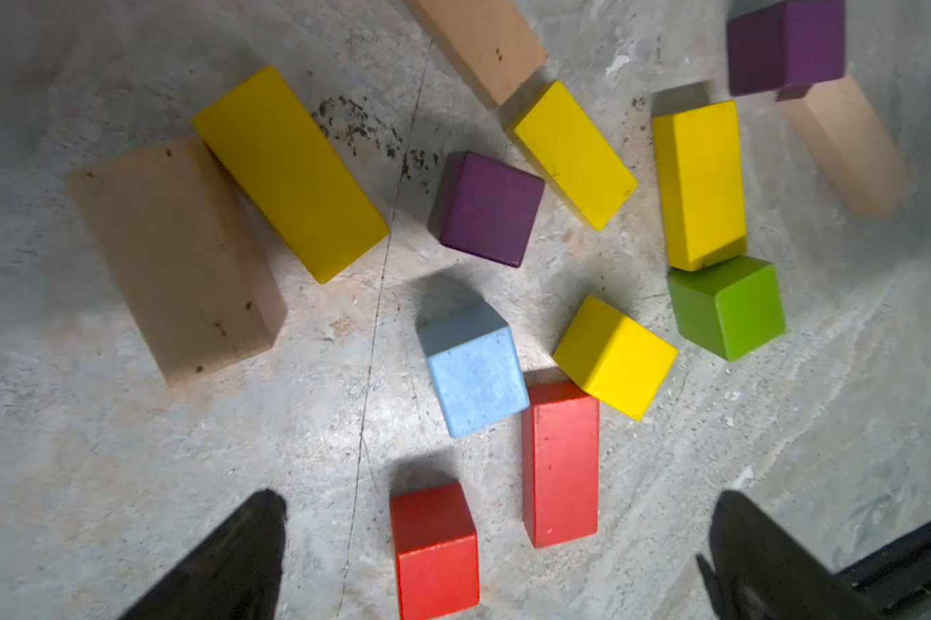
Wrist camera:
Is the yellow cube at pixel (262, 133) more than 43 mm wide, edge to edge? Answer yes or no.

No

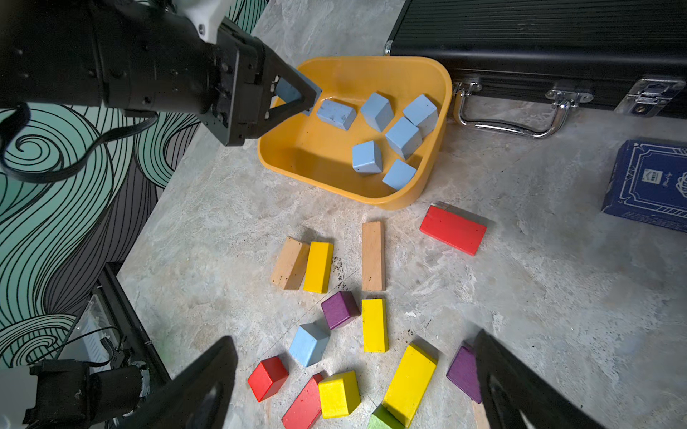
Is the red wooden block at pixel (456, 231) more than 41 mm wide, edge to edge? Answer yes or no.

No

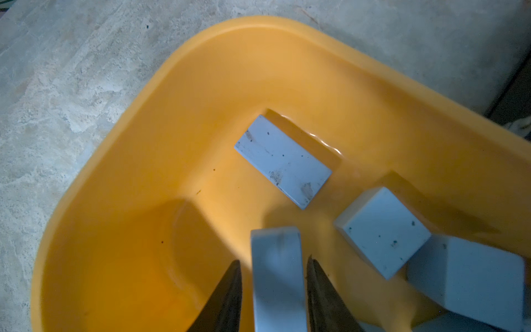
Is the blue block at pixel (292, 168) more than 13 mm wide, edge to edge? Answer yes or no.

Yes

